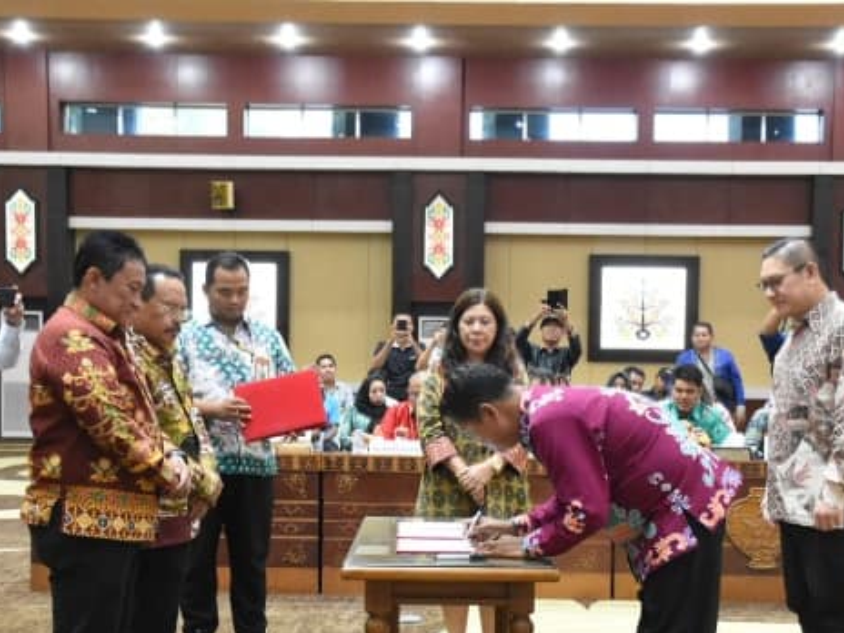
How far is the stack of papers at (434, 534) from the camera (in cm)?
281.8
